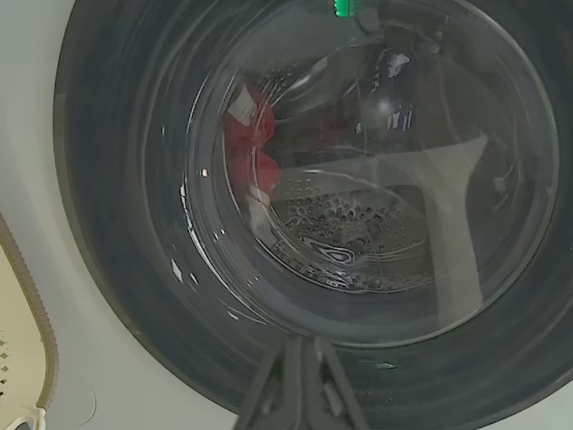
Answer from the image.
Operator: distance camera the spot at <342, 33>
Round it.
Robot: Around 16 in.
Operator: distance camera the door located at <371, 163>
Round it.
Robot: Around 18 in.
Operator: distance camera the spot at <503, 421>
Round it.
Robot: Around 18 in.
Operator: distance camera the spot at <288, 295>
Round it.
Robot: Around 19 in.
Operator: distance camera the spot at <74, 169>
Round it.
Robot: Around 15 in.
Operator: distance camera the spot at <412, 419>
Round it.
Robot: Around 17 in.
